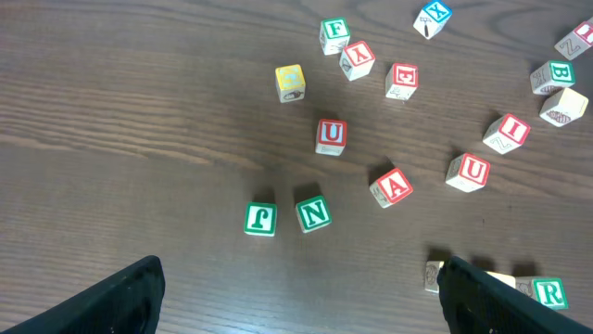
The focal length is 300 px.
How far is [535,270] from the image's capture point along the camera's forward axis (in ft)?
1.074

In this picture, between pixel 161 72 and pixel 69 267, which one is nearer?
pixel 69 267

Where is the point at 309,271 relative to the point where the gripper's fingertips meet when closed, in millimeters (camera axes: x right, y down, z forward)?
(12, 76, 222)

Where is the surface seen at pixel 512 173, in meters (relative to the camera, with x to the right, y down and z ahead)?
(0.258, 0.008, 0.359)

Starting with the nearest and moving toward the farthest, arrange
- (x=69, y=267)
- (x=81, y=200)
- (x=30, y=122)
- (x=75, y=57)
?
(x=69, y=267) → (x=81, y=200) → (x=30, y=122) → (x=75, y=57)

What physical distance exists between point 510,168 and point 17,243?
0.559 meters

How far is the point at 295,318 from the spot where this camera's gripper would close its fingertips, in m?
0.239

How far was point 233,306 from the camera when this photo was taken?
0.304 metres

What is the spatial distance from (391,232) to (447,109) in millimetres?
176

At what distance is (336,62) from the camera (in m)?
0.394

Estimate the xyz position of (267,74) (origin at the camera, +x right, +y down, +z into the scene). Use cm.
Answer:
(-4.0, -11.8, 38.4)

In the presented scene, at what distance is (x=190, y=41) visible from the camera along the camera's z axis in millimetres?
394

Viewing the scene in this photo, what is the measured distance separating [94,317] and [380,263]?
0.972 ft

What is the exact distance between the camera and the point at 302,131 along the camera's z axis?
0.363 metres

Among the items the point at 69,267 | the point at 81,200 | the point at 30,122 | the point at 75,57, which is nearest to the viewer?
the point at 69,267

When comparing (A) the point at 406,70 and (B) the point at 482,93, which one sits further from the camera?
(B) the point at 482,93

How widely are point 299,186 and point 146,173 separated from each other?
6.84 inches

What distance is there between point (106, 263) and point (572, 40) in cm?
63.0

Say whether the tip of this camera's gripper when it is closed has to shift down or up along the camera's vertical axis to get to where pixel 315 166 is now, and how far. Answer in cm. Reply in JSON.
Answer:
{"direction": "up", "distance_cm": 3.5}

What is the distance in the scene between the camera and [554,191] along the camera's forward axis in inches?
13.98

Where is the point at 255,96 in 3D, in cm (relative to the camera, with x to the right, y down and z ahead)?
(-5.4, -8.9, 37.5)

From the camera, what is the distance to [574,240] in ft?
1.112

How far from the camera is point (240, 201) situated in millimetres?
335

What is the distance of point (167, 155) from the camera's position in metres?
0.347

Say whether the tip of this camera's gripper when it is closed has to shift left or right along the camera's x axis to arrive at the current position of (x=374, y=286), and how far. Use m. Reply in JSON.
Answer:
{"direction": "right", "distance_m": 0.081}

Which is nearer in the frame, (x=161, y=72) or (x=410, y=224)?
(x=410, y=224)

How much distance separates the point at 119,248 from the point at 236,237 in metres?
0.123
